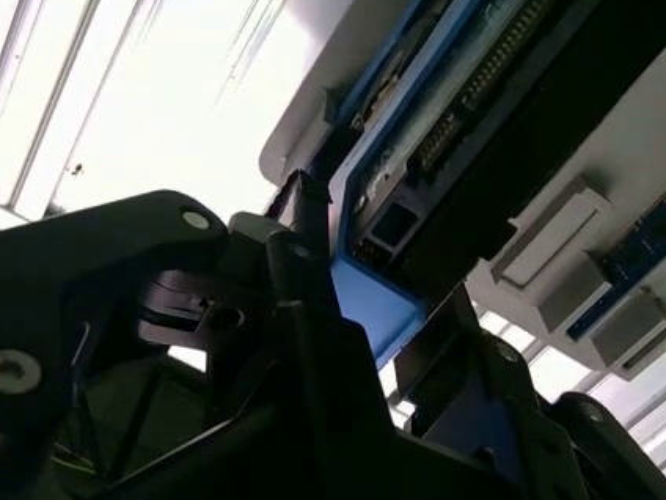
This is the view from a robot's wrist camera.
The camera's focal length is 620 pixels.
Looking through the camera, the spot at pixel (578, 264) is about 28.4 cm away.
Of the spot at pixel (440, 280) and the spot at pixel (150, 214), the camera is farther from the spot at pixel (440, 280).
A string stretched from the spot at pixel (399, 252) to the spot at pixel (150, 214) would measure 5.1 cm.
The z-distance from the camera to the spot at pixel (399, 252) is 12.8 cm.
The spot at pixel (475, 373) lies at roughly 11.8 cm from the camera.
